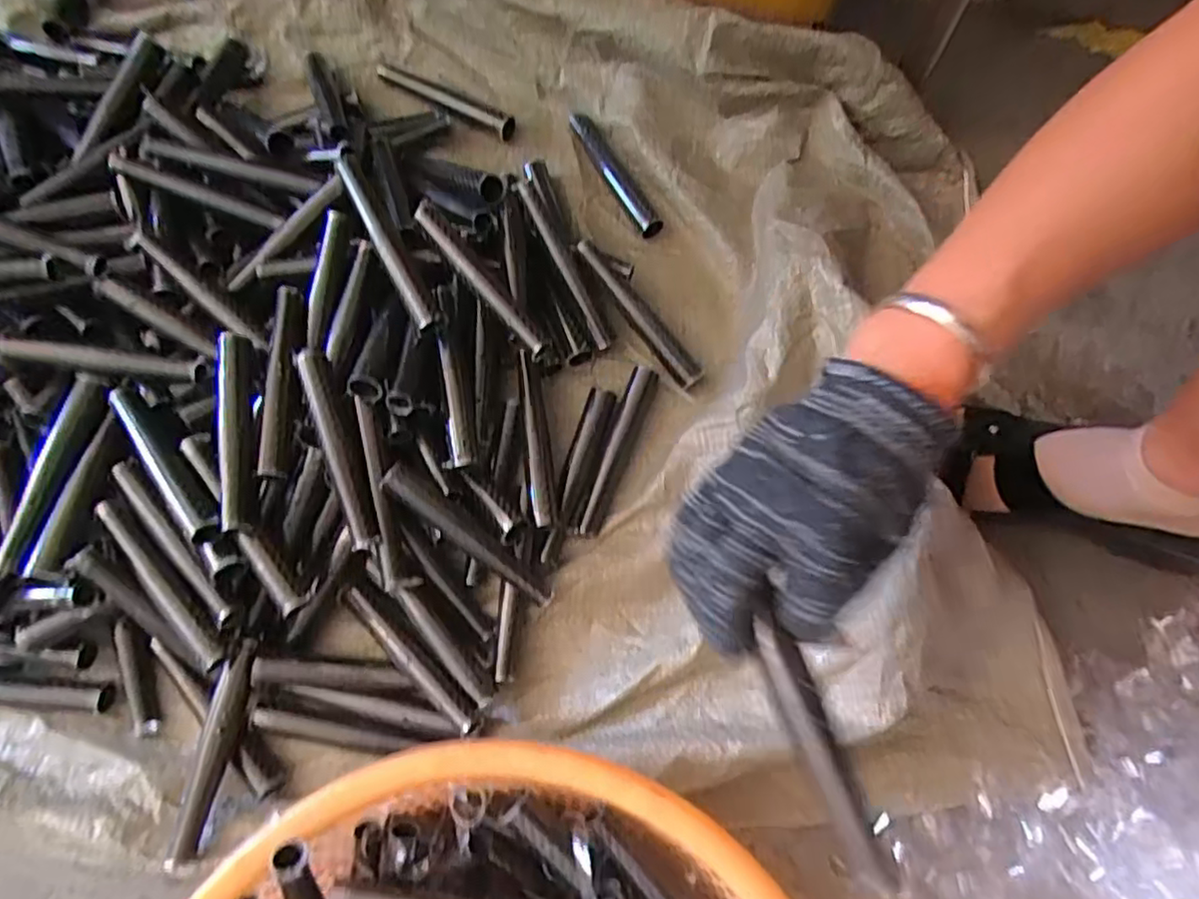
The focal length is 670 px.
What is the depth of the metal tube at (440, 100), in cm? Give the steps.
Edge pixels: (377, 64), (515, 132)
Actual span ≈ 15.0 cm
Span in the image = sqrt((515 - 377)^2 + (132 - 64)^2) = 154 px
Depth = focal length * actual span / span in the image = 670 * 15.0 / 154 = 65.3 cm
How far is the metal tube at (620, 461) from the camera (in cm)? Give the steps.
Edge pixels: (648, 367), (588, 536)
Actual span ≈ 14.8 cm
Span in the image = sqrt((648 - 588)^2 + (536 - 367)^2) = 179 px
Depth = focal length * actual span / span in the image = 670 * 14.8 / 179 = 55.4 cm
